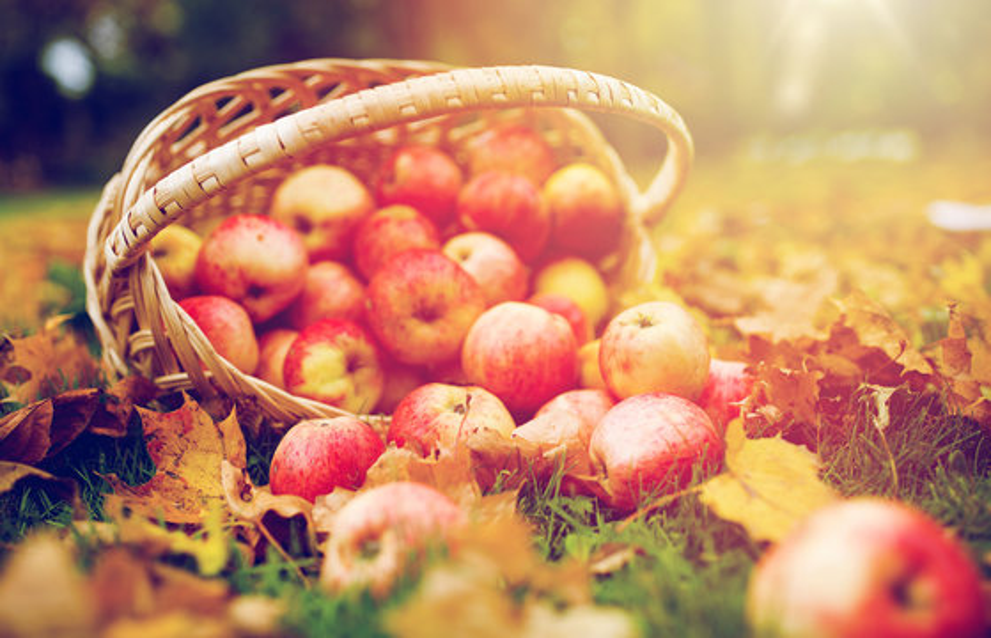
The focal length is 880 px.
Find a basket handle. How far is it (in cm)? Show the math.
Pixel: (392, 114)
Edge pixels: (116, 225), (658, 98)
Span in the image = sqrt((658 - 116)^2 + (225 - 98)^2) = 557 px
Real span ≈ 31.4 cm
Distance from the camera = focal length * real span / span in the image = 880 * 31.4 / 557 = 49.6 cm
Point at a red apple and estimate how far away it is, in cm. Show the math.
Pixel: (387, 536)
Edge pixels: (321, 575), (447, 497)
Span in the image = sqrt((447 - 321)^2 + (575 - 497)^2) = 148 px
Real span ≈ 6.6 cm
Distance from the camera = focal length * real span / span in the image = 880 * 6.6 / 148 = 39.2 cm
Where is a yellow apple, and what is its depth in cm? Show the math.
Pixel: (323, 208)
Edge pixels: (289, 176), (351, 238)
Span in the image = sqrt((351 - 289)^2 + (238 - 176)^2) = 88 px
Real span ≈ 6.9 cm
Distance from the camera = focal length * real span / span in the image = 880 * 6.9 / 88 = 69.0 cm
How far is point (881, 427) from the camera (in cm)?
48.4
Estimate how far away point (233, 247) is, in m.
0.60
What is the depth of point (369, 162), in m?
0.78
